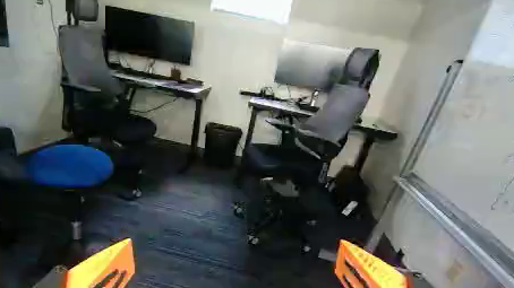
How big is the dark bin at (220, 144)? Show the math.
Physical size ≈ 41.5 cm
Opposite edges: (216, 166), (224, 126)
Size in the image = √((224 - 216)² + (166 - 126)²) = 41 px
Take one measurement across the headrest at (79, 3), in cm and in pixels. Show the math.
Physical size ≈ 18.4 cm
Opposite edges: (66, 3), (97, 3)
Size in the image = 97 - 66 = 31 px
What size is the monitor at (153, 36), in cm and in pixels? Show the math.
Physical size ≈ 80.2 cm
Opposite edges: (105, 27), (192, 44)
Size in the image = √((192 - 105)² + (44 - 27)²) = 89 px
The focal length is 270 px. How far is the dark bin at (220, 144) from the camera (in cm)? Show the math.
Distance from the camera = focal length × physical size / size in the image = 270 × 41.5 / 41 = 273.3 cm
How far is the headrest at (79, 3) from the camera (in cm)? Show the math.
Distance from the camera = focal length × physical size / size in the image = 270 × 18.4 / 31 = 160.3 cm
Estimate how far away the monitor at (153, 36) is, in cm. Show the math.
Distance from the camera = focal length × physical size / size in the image = 270 × 80.2 / 89 = 243.3 cm
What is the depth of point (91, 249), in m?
1.367
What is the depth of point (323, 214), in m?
2.307
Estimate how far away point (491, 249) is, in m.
0.823
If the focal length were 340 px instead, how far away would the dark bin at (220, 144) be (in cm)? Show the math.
Distance from the camera = focal length × physical size / size in the image = 340 × 41.5 / 41 = 344.1 cm
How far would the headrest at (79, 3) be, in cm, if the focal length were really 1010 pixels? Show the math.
Distance from the camera = focal length × physical size / size in the image = 1010 × 18.4 / 31 = 599.5 cm
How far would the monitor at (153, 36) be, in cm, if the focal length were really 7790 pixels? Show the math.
Distance from the camera = focal length × physical size / size in the image = 7790 × 80.2 / 89 = 7019.8 cm
